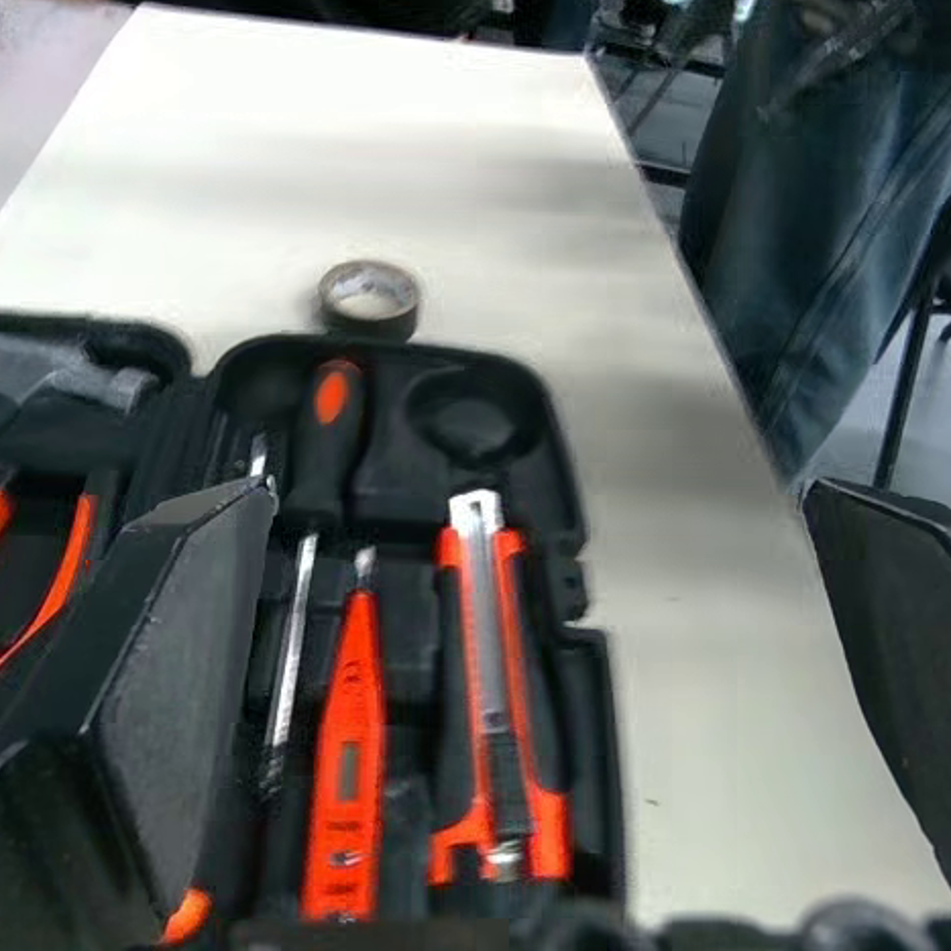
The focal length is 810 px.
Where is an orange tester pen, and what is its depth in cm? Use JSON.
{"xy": [351, 748], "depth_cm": 22.3}
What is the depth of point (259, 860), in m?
0.20
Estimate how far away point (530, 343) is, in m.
0.40
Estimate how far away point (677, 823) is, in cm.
24.4
